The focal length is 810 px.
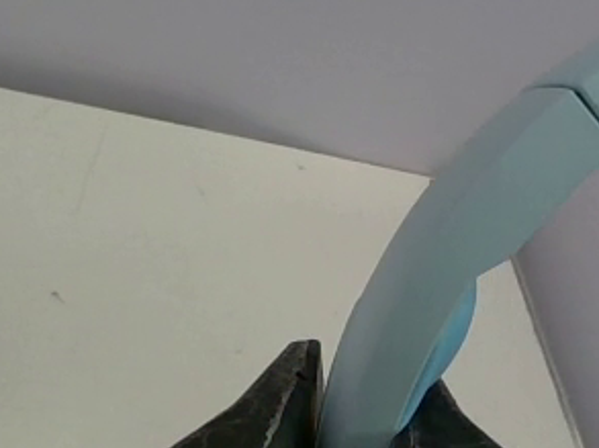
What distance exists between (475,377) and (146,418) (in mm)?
395

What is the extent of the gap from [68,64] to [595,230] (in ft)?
2.134

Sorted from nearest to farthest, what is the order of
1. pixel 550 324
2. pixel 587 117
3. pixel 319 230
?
pixel 587 117, pixel 319 230, pixel 550 324

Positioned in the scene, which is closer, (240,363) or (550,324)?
(240,363)

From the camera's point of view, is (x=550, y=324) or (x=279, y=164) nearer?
(x=279, y=164)

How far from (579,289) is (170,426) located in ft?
1.963

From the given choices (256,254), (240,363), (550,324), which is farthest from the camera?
(550,324)

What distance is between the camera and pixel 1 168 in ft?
1.993

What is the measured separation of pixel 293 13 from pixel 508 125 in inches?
22.36

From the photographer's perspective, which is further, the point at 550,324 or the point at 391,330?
the point at 550,324

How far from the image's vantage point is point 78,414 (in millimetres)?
553

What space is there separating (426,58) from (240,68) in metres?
0.175

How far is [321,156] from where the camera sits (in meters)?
0.847

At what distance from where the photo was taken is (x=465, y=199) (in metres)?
0.099

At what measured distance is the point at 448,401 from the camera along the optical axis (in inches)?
4.27

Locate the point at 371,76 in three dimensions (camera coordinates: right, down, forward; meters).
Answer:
(0.068, -0.136, 0.751)

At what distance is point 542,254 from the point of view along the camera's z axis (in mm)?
1028

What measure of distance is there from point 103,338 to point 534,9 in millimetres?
461

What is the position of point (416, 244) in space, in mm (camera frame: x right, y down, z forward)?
(15, 3, 103)

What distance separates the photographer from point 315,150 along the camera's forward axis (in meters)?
0.846

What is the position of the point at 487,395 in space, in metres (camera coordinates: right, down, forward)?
(0.202, 0.184, 0.837)

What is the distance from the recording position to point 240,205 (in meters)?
0.740

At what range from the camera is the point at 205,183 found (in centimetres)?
72.6
